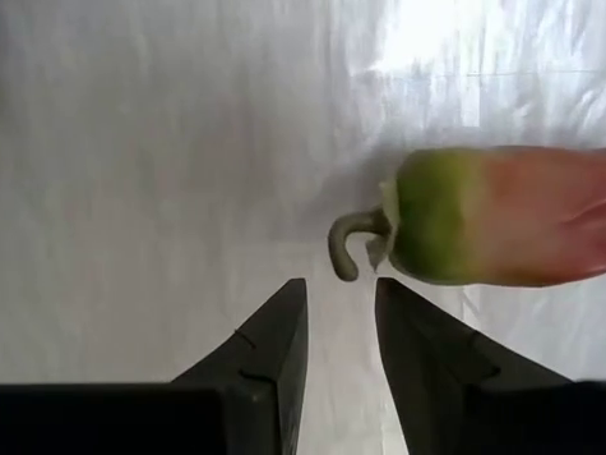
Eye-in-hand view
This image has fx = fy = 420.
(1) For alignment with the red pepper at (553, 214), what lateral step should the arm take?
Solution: 5.0 centimeters to the right
